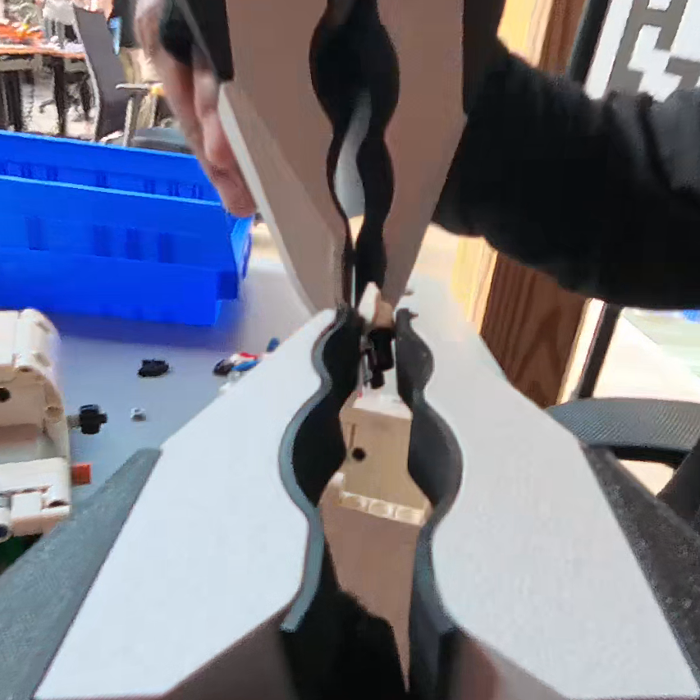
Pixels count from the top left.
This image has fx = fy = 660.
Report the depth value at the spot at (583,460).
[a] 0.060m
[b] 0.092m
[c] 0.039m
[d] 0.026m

[b]

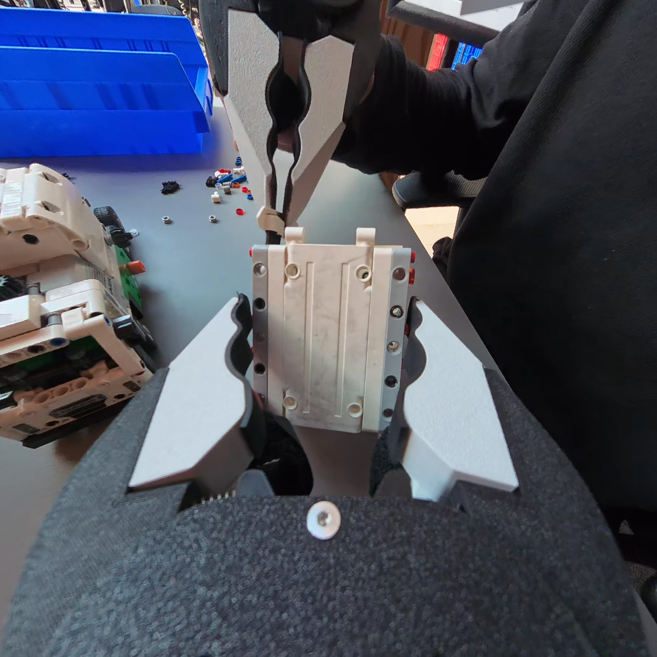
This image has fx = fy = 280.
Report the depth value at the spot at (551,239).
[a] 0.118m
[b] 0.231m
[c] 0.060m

[b]

